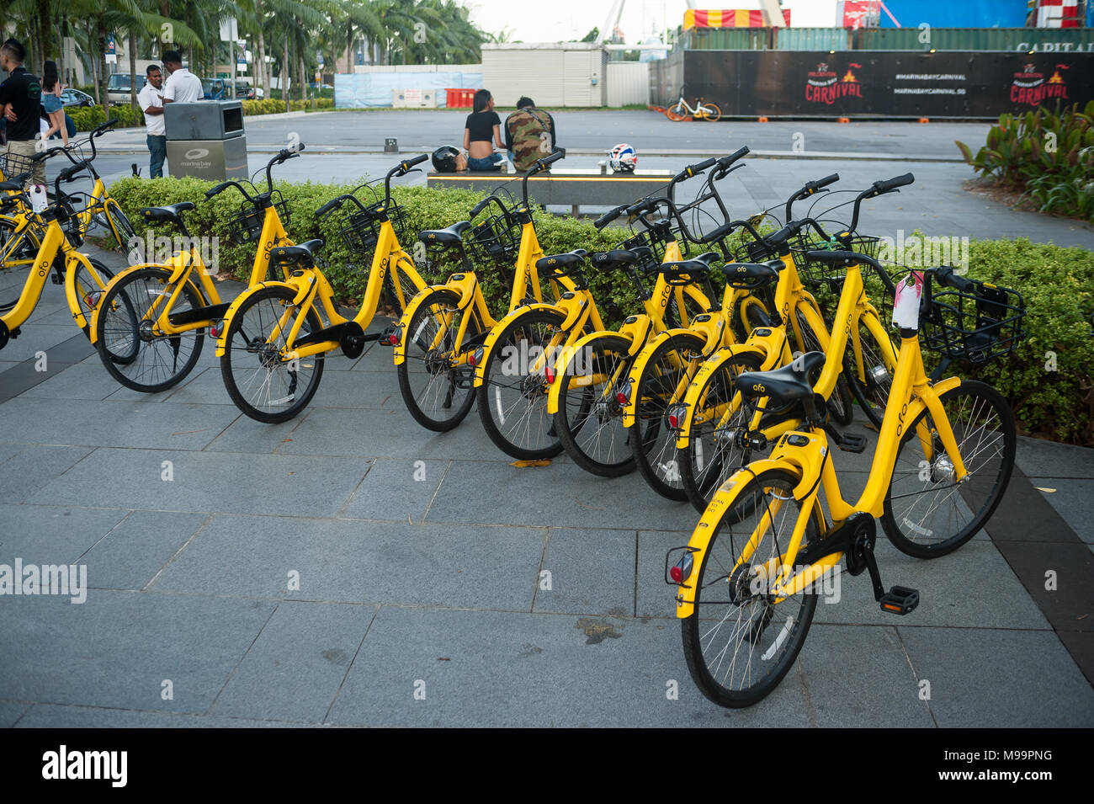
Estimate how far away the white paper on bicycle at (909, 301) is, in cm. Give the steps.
Endpoints: (912, 272), (905, 329)
Actual size: about 21.2 cm
Apparent size = sqrt((912 - 905)^2 + (329 - 272)^2) = 57 px
Focal length: about 930 px
Depth = focal length * actual size / apparent size = 930 * 21.2 / 57 = 345.9 cm
